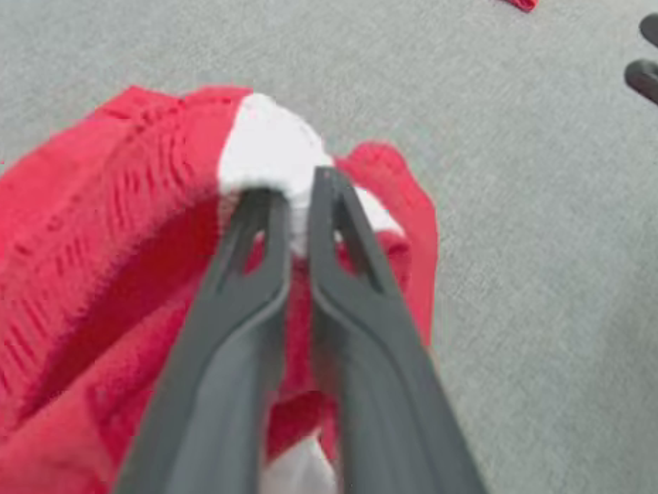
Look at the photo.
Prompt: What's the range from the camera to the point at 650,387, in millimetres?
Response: 335 millimetres.

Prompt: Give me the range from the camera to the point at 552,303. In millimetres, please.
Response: 332 millimetres.

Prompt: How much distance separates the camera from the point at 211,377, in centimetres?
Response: 7.0 centimetres.

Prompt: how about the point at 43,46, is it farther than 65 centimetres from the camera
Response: Nope.

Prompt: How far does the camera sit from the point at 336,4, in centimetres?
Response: 40.9 centimetres.

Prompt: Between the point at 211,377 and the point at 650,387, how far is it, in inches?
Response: 12.3 inches.

